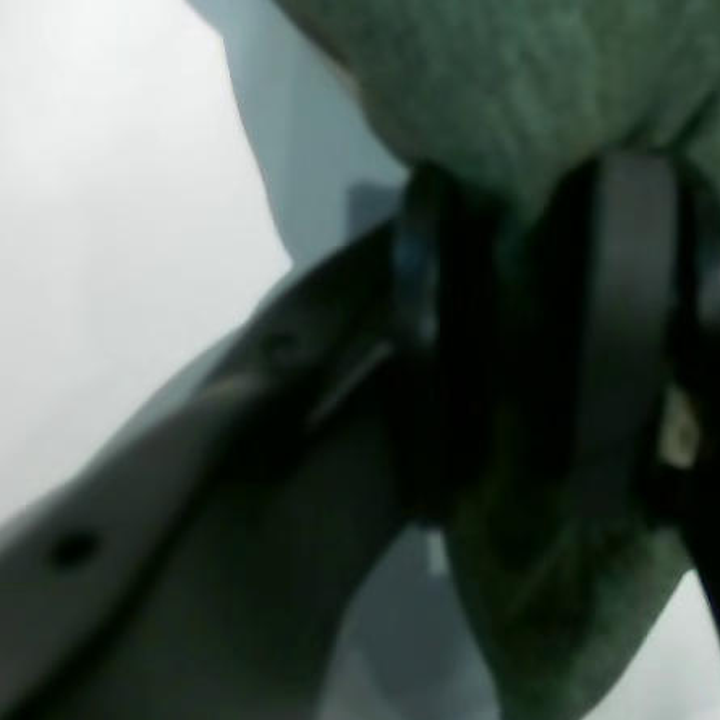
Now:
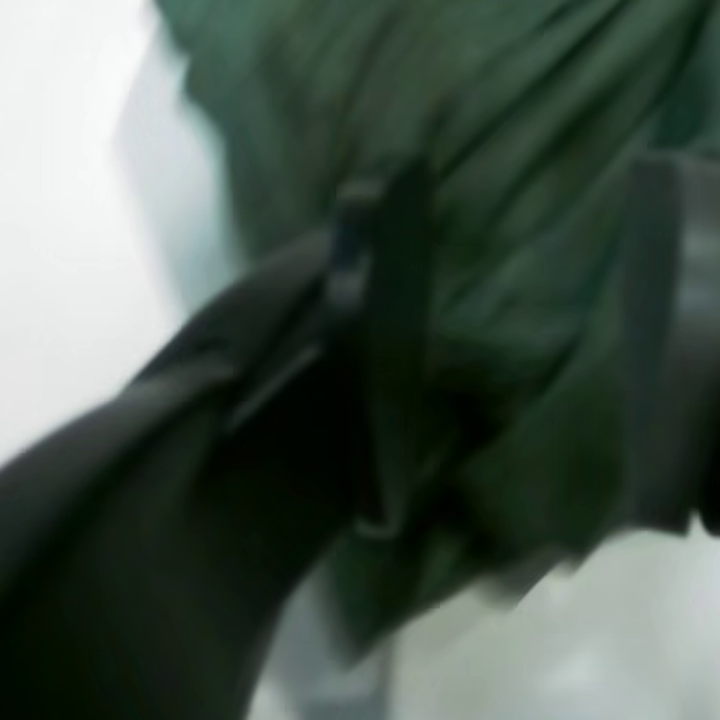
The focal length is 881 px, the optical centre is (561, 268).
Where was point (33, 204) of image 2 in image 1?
out of view
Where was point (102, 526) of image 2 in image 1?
on the gripper
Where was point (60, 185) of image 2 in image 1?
out of view
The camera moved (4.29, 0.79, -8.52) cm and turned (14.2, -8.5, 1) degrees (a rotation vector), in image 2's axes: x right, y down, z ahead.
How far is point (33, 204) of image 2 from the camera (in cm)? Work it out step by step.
Same point in image 1: out of view, so can't triangulate
Depth by eye ≈ 17.8 cm
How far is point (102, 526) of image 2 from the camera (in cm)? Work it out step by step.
Same point in image 1: it moves with the camera, so can't triangulate
Depth by eye ≈ 6.1 cm
